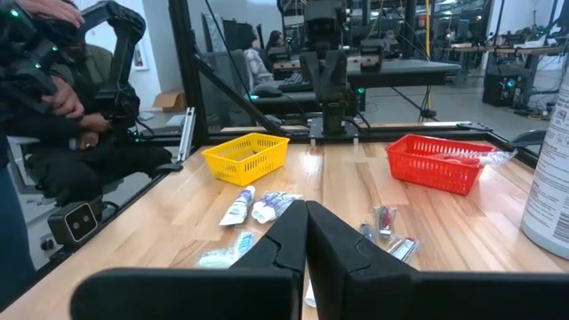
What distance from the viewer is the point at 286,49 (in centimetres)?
47.2

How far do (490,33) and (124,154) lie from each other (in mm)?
5086

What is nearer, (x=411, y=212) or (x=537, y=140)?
(x=411, y=212)

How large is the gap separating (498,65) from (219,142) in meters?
4.913

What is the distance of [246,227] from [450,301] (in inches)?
15.46

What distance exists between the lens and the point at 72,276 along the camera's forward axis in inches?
13.44

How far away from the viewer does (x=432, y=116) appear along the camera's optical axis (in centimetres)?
128.0

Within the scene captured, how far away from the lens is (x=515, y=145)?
0.590 metres

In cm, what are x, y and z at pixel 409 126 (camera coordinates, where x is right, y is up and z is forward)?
(35.8, 10.1, 81.1)

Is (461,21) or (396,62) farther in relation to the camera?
(461,21)

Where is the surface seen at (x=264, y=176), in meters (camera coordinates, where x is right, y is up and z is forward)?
(-0.037, -0.028, 0.580)

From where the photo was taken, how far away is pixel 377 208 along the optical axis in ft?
1.396

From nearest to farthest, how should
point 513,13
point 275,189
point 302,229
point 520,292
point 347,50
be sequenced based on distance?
point 520,292 < point 302,229 < point 347,50 < point 275,189 < point 513,13

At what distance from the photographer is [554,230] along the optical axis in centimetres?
31.9

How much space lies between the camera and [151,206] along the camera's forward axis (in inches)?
19.43

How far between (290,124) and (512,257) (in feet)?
2.329

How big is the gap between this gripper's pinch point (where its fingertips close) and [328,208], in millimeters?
353

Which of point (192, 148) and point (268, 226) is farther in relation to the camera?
point (192, 148)

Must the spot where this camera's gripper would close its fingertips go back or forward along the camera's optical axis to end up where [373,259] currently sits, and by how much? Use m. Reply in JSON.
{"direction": "back", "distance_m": 0.046}

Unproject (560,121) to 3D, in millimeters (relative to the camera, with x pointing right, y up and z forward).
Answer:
(295, 44, 303)

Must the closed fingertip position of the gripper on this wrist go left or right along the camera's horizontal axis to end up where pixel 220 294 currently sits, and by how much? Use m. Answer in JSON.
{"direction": "left", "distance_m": 0.018}

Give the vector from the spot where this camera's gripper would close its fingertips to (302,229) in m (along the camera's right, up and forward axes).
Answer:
(-0.005, 0.000, -0.030)

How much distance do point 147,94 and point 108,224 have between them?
5.734 m

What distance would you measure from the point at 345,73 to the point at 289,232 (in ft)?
1.448

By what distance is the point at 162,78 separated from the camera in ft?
17.733

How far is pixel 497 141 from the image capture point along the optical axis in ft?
2.128

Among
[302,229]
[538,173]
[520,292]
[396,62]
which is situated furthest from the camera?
[396,62]
